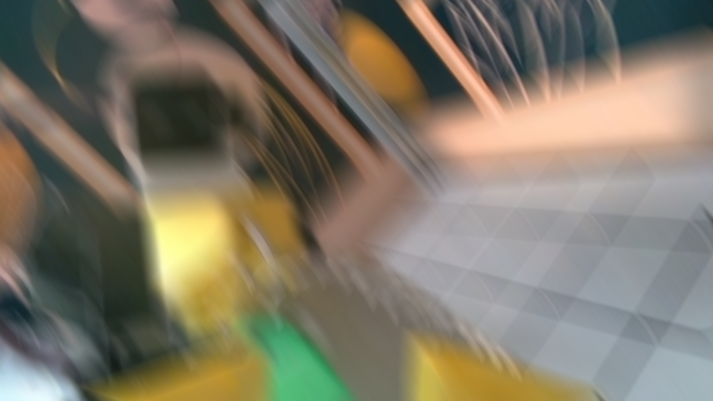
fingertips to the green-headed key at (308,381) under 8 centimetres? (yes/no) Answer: Yes
